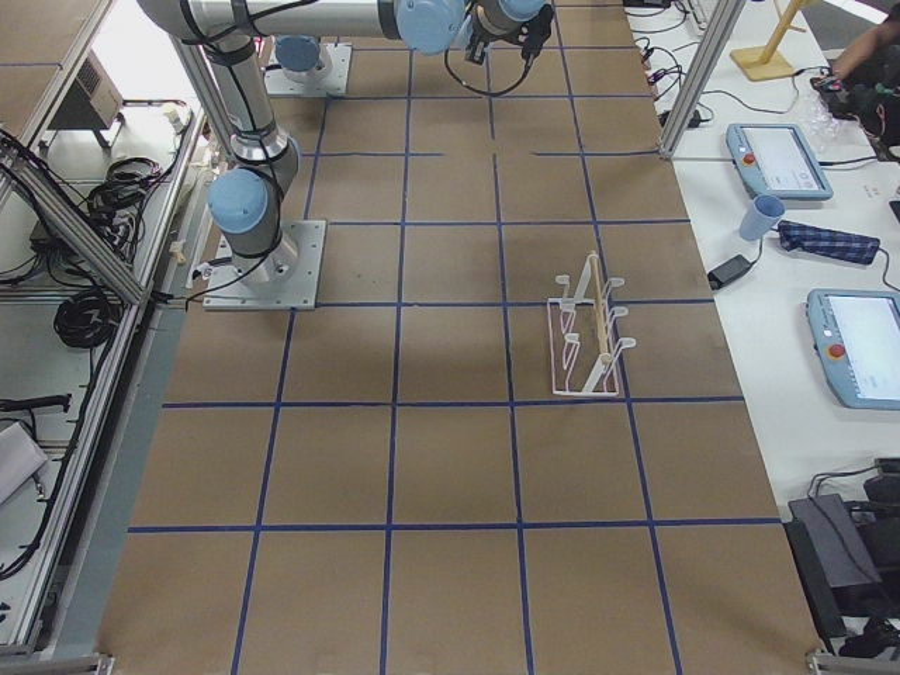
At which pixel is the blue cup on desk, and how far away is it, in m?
(764, 211), 1.308 m
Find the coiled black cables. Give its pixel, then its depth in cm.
(86, 318), 199.4 cm
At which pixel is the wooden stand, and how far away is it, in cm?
(767, 61), 170.1 cm
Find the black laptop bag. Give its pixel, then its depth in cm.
(841, 577), 89.4 cm
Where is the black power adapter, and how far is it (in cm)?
(738, 266), 130.2 cm
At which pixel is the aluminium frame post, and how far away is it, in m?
(688, 107), 1.263 m
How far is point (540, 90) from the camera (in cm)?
156.0
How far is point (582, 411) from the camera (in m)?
1.054
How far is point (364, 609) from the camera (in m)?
0.883
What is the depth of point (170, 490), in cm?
98.1
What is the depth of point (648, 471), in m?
0.991
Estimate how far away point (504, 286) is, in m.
1.208
